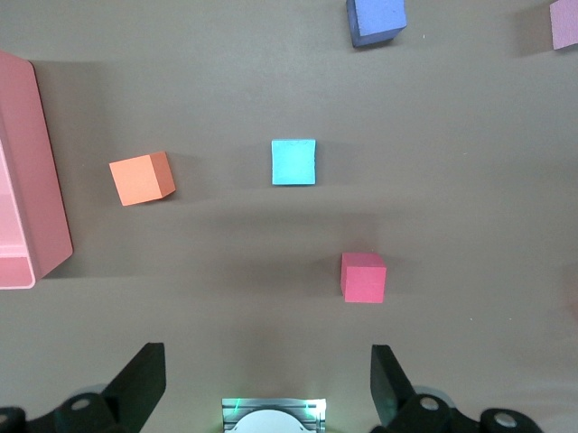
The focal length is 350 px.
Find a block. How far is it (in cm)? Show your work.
Position in the image: (143, 178)
Opposite edges: (116, 185), (171, 172)
Span in the image = sqrt((171 - 116)^2 + (185 - 172)^2) = 57 px
Physical span: about 7.9 cm
Distance from the camera = focal length * physical span / span in the image = 350 * 7.9 / 57 = 48.5 cm
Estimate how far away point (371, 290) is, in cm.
52.1
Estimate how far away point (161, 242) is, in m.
0.569
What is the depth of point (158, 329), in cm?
61.1
